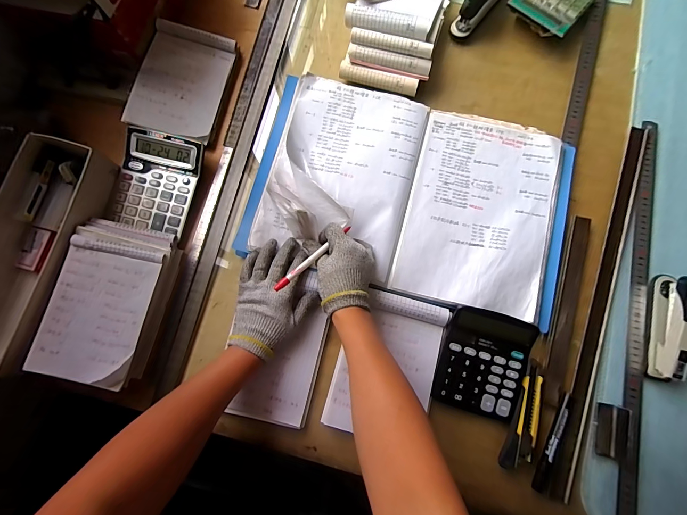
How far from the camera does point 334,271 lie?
1.389ft

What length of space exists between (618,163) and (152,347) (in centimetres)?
80.4

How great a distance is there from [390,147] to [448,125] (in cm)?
10.6

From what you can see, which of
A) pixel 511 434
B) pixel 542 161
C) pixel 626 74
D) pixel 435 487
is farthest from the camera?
pixel 626 74

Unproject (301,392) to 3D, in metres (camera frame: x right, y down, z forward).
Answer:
(-0.062, 0.197, 0.482)

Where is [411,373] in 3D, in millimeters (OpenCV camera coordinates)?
(99, 168, 477)

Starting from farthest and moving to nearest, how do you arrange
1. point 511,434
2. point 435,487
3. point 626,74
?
point 626,74, point 511,434, point 435,487

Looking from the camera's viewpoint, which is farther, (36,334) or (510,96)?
(510,96)

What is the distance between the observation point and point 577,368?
1.585 ft

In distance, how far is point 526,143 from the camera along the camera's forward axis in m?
0.529

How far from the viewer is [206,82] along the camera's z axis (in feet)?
1.875

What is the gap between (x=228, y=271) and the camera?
531mm

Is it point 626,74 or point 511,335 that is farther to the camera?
point 626,74

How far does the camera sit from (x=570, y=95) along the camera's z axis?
1.862ft

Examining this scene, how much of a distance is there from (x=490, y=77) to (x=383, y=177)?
28.9 cm

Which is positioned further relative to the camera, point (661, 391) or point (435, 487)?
point (661, 391)

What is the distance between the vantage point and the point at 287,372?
0.486 metres

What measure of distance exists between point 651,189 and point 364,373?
22.21 inches

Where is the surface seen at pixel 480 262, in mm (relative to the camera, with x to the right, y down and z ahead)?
(205, 8, 496)

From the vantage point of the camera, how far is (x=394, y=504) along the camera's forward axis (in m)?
0.296

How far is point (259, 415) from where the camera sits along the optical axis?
0.476 metres

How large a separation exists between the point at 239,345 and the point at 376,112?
1.355ft

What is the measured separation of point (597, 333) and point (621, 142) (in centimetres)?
32.2
